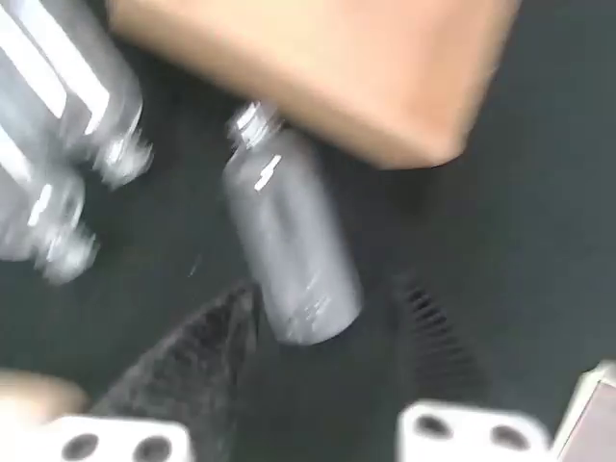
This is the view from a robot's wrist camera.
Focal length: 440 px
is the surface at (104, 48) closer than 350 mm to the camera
Yes.

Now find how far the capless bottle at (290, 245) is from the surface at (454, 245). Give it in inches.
~4.5 in.

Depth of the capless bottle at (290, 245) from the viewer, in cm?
~21.7 cm.

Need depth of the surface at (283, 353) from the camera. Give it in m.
~0.234 m.

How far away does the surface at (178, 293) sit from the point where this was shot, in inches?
~8.4 in.

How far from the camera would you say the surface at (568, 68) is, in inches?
~11.3 in.

